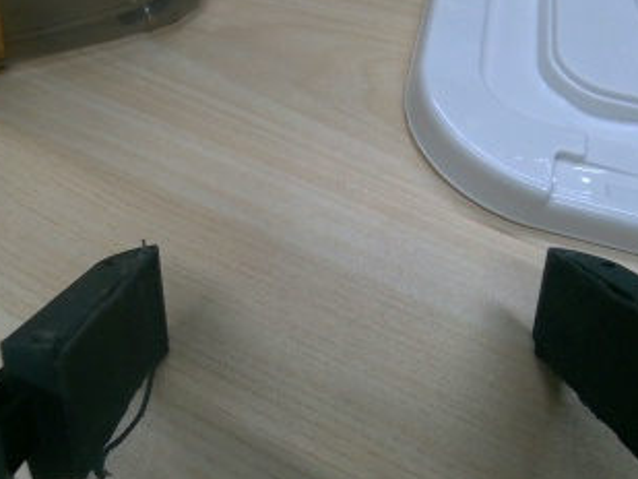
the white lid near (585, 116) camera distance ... 125 millimetres
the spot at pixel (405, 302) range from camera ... 105 millimetres
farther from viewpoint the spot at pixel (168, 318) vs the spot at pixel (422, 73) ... The spot at pixel (422, 73)
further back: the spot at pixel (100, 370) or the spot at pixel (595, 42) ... The spot at pixel (595, 42)
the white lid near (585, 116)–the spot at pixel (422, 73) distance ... 47 millimetres
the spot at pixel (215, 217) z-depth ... 116 millimetres
